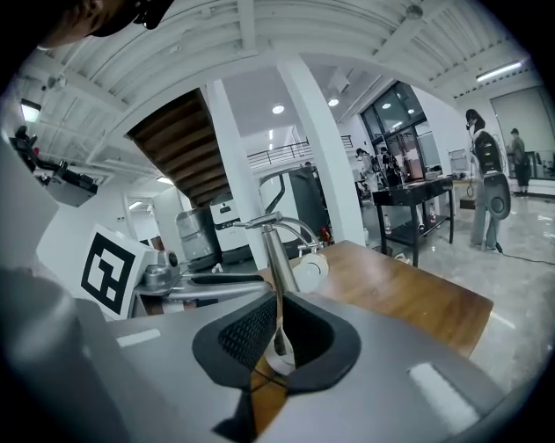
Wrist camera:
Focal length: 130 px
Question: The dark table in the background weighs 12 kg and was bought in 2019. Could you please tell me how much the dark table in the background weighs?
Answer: The dark table in the background weighs 12 kg.

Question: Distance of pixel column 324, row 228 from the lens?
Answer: 4.7 feet, roughly.

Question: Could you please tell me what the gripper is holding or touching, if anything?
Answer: A long-handled metal spoon-like utensil

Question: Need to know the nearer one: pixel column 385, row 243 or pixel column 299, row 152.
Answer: It looks like pixel column 385, row 243 is nearer.

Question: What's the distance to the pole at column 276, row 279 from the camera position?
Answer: I'd say 0.5 feet.

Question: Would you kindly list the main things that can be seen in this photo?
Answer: There is a wooden table, a black-and-white square marker, white pillars, a staircase, a dark table and a few people.

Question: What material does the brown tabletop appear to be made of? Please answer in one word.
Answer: Wood

